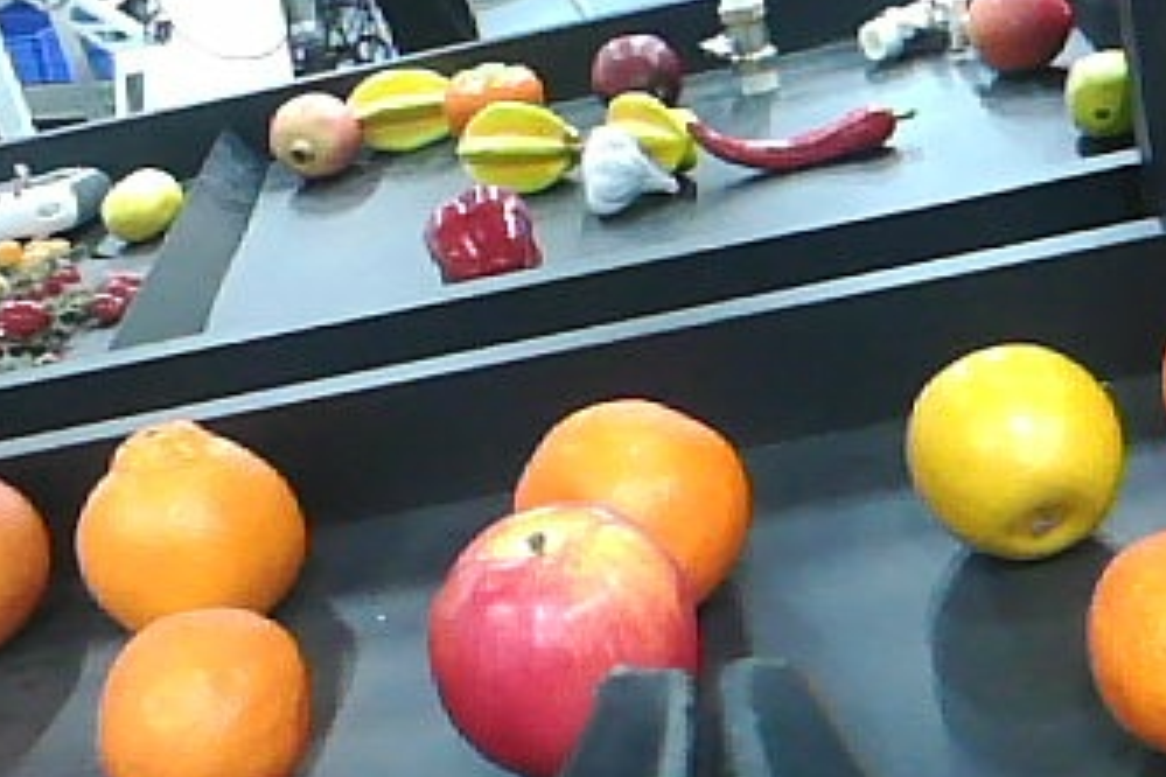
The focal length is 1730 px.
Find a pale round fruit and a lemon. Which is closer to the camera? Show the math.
Pale round fruit: pixel (141, 204), depth ≈ 144.5 cm
Lemon: pixel (1013, 432), depth ≈ 65.2 cm
Depths: 65.2 < 144.5
Closer to the camera: lemon
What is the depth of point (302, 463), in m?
0.856
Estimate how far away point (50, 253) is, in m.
1.431
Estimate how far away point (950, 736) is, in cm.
59.3
